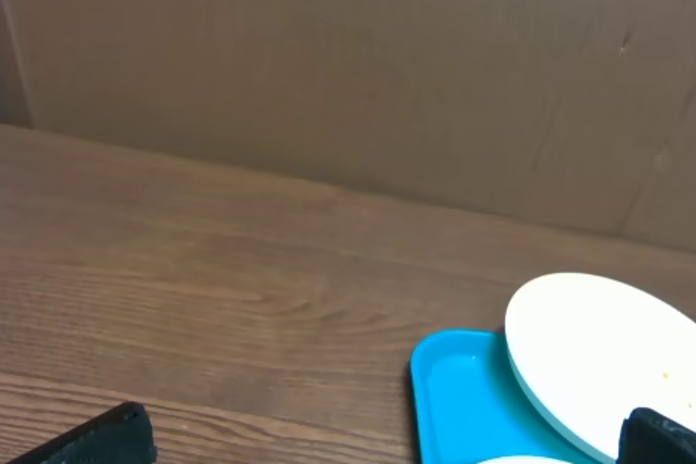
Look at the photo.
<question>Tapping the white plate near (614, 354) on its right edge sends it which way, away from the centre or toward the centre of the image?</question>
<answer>Toward the centre</answer>
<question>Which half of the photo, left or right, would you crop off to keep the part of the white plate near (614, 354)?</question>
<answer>Left</answer>
